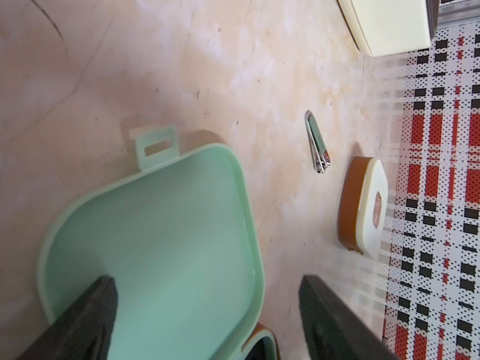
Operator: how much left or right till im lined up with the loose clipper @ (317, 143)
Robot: Around 0.106 m to the right.
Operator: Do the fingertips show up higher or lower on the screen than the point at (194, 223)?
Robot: The fingertips are lower in the shot.
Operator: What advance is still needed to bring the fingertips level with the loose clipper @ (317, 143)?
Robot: About 0.153 m along the axis.
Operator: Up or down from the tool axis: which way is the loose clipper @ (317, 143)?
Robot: You'd move down.
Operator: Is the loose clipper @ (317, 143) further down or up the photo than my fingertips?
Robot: In the photo, the loose clipper @ (317, 143) appears further up.
